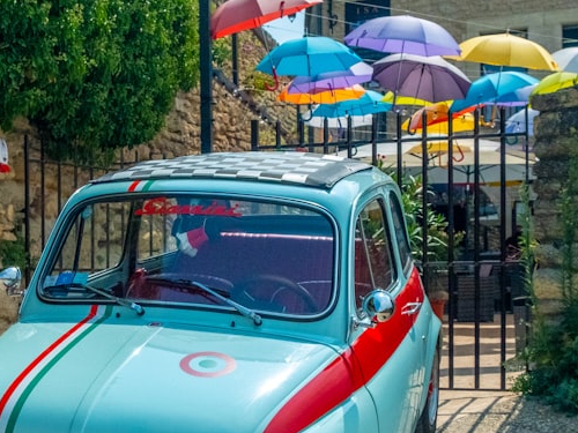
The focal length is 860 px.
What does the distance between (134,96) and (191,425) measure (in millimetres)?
4862

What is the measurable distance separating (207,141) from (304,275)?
13.1 ft

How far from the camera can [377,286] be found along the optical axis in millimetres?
4091

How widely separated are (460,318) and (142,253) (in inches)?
271

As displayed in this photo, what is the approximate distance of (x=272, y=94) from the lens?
51.2 feet

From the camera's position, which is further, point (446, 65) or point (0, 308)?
point (446, 65)

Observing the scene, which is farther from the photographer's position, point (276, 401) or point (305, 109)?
point (305, 109)

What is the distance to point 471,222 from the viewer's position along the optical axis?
13.4 metres

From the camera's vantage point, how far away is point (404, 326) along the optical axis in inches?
171

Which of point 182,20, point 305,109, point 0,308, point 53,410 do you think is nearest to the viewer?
point 53,410

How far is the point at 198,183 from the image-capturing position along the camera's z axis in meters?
3.92

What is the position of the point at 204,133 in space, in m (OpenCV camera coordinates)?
(-0.73, -0.71, 7.47)

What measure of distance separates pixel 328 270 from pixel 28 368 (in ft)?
4.18

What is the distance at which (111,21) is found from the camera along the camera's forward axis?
262 inches

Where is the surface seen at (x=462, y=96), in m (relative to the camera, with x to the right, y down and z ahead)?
(2.41, -1.66, 12.13)

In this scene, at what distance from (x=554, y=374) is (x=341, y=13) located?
1448 cm

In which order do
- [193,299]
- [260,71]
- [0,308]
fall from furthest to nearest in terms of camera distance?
[260,71], [0,308], [193,299]

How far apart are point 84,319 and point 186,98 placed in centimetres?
598

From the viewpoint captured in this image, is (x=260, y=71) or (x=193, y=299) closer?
(x=193, y=299)

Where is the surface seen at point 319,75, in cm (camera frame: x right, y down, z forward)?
(39, -179, 1111)

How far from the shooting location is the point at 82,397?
2.90 meters

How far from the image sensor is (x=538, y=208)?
246 inches

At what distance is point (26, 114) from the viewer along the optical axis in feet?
20.5
